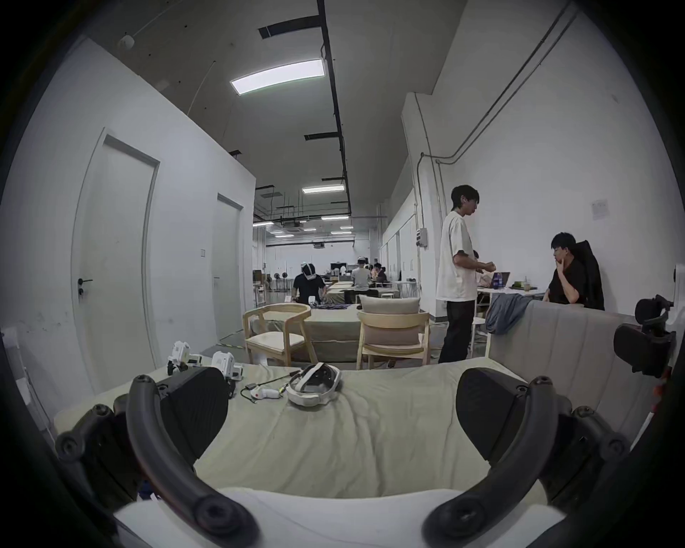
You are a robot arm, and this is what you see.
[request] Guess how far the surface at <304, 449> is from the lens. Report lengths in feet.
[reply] About 1.5 feet.
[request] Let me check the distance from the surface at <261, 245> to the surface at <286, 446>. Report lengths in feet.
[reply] Around 28.5 feet.
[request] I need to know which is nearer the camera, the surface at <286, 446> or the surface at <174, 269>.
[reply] The nearer one is the surface at <286, 446>.
